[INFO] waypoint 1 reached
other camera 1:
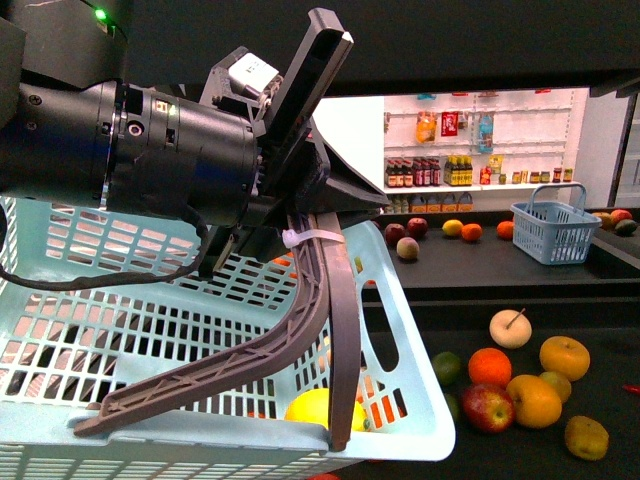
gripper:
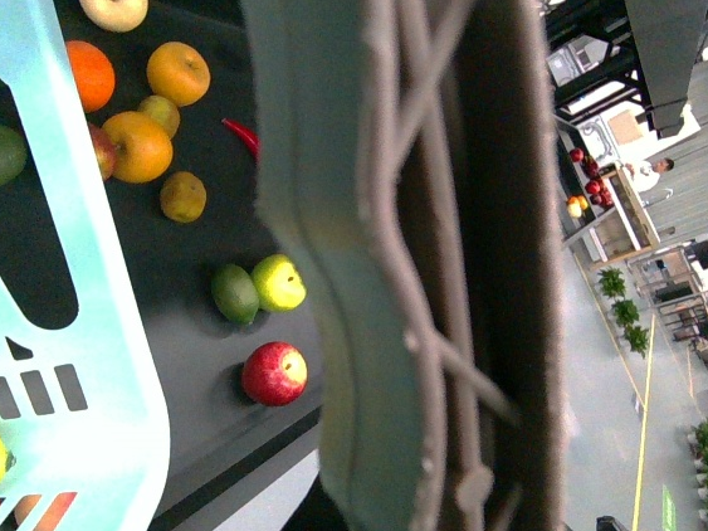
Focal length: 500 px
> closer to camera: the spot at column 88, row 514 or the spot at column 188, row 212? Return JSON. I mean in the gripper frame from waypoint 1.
{"answer": "spot at column 88, row 514"}
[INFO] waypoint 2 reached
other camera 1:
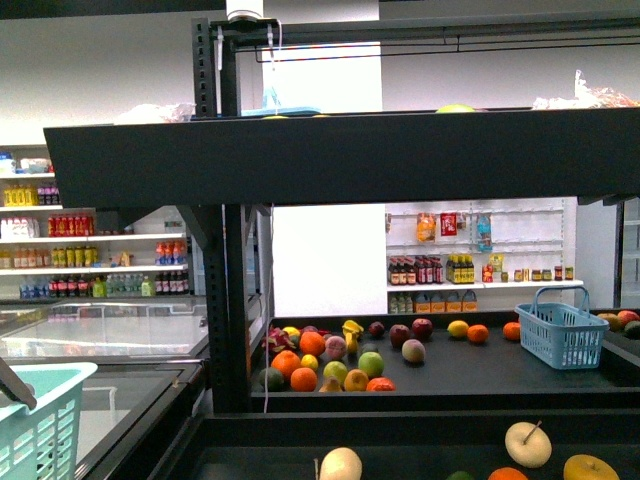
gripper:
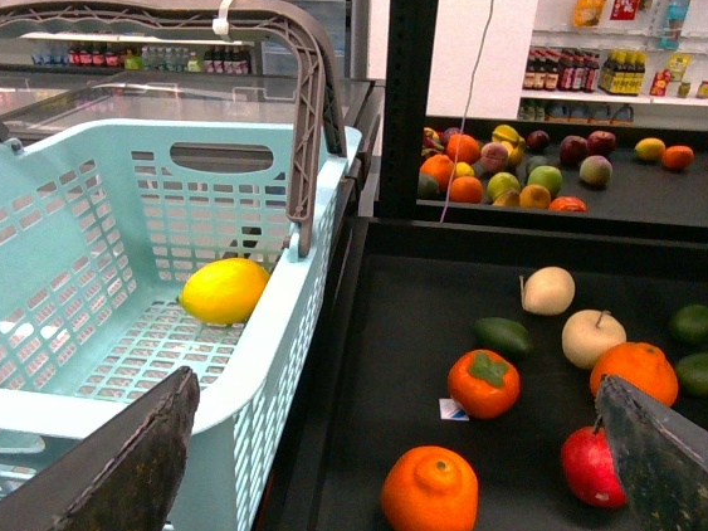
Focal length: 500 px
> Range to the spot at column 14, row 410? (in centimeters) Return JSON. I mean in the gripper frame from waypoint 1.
{"answer_cm": 23.3}
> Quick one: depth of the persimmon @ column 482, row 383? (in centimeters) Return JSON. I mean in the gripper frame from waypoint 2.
{"answer_cm": 60.5}
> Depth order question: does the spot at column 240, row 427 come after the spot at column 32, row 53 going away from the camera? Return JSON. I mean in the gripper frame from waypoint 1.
{"answer": true}
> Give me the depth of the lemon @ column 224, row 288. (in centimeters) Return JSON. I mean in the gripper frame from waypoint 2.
{"answer_cm": 48.1}
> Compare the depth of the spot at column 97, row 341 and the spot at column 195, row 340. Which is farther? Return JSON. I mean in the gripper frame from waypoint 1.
{"answer": "spot at column 195, row 340"}
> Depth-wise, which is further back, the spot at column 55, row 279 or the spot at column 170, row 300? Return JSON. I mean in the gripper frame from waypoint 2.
{"answer": "spot at column 170, row 300"}
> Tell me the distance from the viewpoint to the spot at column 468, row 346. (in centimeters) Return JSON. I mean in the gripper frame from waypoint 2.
{"answer_cm": 74.3}
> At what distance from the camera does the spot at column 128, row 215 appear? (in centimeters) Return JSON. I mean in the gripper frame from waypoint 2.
{"answer_cm": 53.2}
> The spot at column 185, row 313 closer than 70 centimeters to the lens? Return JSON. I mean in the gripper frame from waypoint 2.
{"answer": true}
